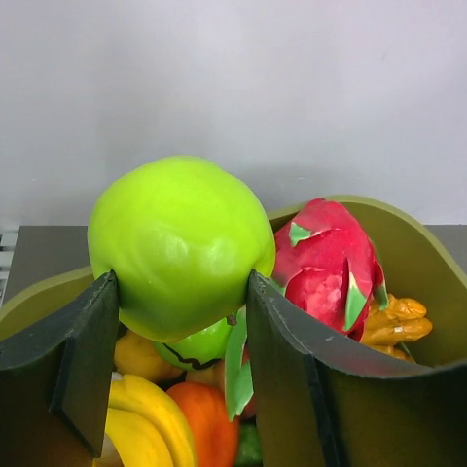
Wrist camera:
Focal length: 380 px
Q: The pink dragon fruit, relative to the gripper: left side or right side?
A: Right.
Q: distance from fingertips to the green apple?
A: Roughly 0.026 m.
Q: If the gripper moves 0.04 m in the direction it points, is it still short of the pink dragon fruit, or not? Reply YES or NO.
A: YES.
